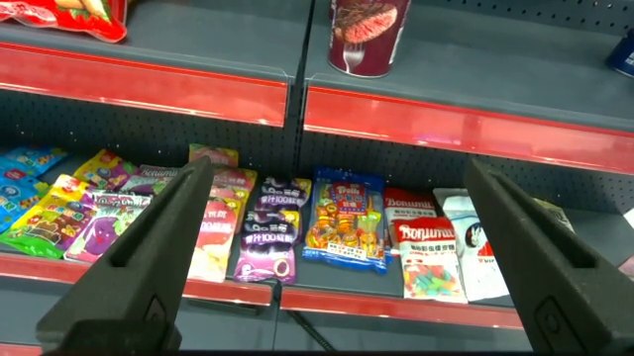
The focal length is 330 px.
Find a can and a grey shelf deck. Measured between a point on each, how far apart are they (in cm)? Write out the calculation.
Can: pixel (369, 21), depth ≈ 27.4 cm
Grey shelf deck: pixel (498, 64), depth ≈ 37.8 cm
Gap across the image ≈ 17.0 cm
Depth gap = 37.8 - 27.4 = 10.4 cm
Distance = sqrt(gap across the image^2 + depth gap^2) = sqrt(17.0^2 + 10.4^2) = 19.9 cm
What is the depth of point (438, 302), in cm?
61.0
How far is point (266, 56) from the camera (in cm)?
31.4
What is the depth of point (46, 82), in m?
0.295
